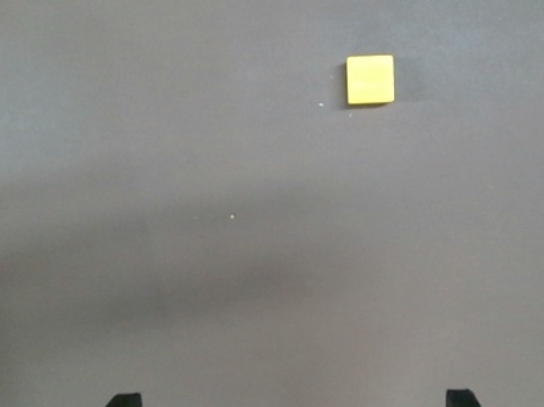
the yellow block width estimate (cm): 4.9
